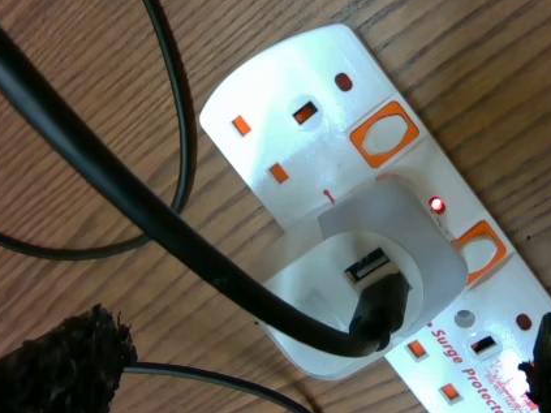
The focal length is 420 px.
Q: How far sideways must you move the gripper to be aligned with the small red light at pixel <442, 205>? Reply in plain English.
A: Lining my fingers up with the small red light at pixel <442, 205> takes a sideways move of 3.9 cm right.
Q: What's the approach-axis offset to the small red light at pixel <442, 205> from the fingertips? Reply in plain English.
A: Along the gripper's pointing direction, the small red light at pixel <442, 205> lies ahead of the fingertips by 6.3 cm.
